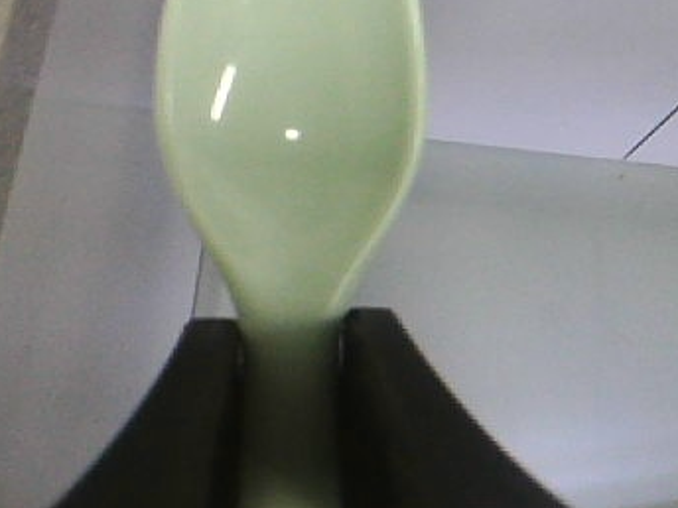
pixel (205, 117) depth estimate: 12.4 cm.
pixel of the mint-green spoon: (294, 81)
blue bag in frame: No.
